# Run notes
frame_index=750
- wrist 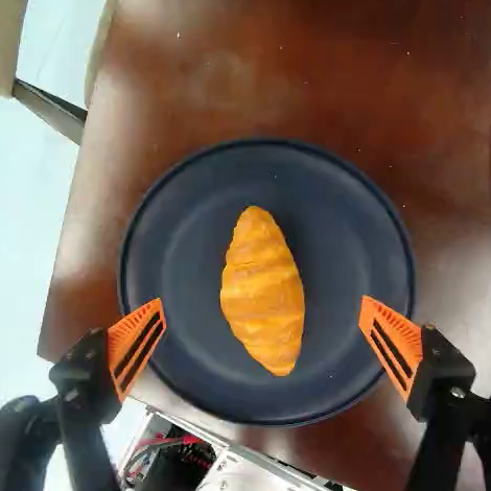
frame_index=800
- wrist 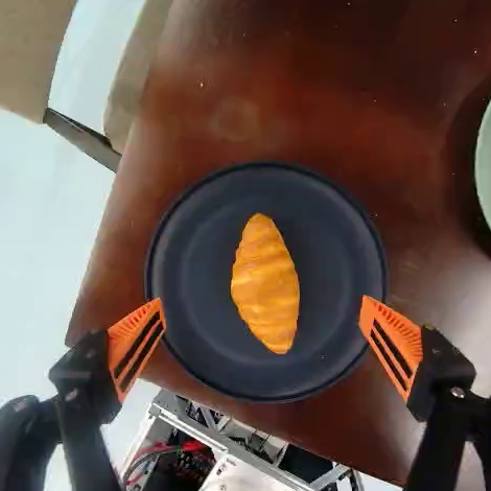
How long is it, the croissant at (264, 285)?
5.1 inches.

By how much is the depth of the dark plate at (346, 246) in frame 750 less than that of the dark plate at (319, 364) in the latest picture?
2.4 inches.

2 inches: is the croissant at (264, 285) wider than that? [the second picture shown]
Yes.

